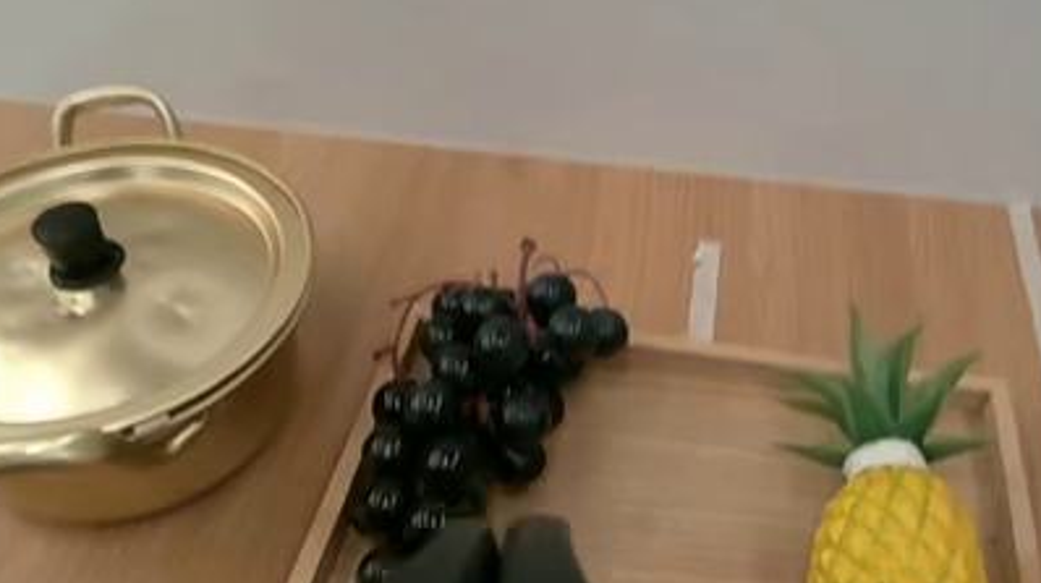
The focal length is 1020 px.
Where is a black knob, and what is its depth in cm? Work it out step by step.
Location: (85, 257)
Endpoints: (57, 204), (97, 284)
Size in the image = sqrt((97 - 57)^2 + (284 - 204)^2) = 89 px
Real size: about 3.2 cm
Distance from the camera = focal length * real size / size in the image = 1020 * 3.2 / 89 = 36.7 cm
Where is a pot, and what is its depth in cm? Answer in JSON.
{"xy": [74, 330], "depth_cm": 36.1}
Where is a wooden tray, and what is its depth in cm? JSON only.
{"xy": [673, 484], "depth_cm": 40.0}
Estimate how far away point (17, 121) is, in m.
0.577
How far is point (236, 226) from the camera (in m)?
0.415
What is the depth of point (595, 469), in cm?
40.4
